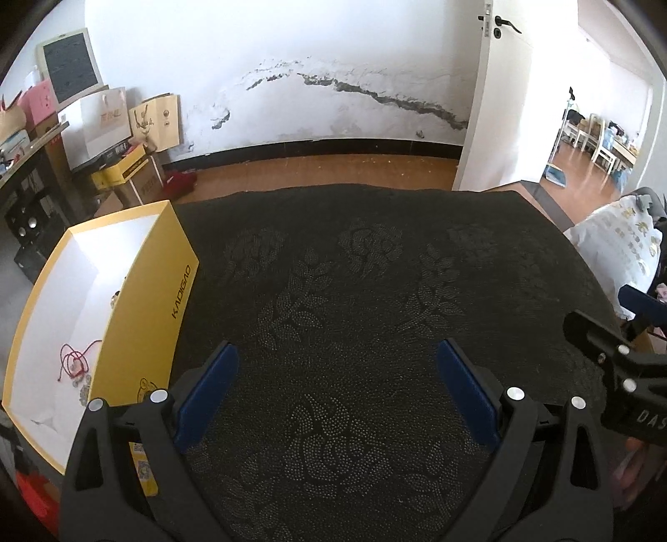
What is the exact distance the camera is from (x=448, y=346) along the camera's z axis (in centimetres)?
9.9

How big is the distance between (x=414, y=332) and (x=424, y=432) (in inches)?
4.24

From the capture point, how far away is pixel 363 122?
1.34 meters

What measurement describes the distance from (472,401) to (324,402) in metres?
0.17

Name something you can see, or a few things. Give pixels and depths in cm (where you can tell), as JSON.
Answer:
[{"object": "corded trinket", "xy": [74, 362]}, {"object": "table", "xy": [376, 291], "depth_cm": 29.3}, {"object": "box", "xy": [146, 307], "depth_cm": 19.5}]

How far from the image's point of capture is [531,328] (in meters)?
0.25

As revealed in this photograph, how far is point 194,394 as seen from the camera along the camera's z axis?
0.229 ft

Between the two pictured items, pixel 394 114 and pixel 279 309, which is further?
pixel 394 114

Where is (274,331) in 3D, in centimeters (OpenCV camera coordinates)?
(-6.4, 6.5, 26.1)

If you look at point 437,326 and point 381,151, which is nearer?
point 437,326

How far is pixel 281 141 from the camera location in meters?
1.40

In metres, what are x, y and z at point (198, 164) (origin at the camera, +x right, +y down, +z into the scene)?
(-0.905, -0.708, 1.425)

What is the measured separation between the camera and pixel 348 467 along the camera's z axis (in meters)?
0.17

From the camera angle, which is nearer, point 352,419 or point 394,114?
point 352,419

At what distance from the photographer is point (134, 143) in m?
0.95

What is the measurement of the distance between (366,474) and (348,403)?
71 mm

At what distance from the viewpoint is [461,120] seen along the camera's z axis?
1.30 m

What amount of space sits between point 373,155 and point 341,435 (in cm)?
158.6
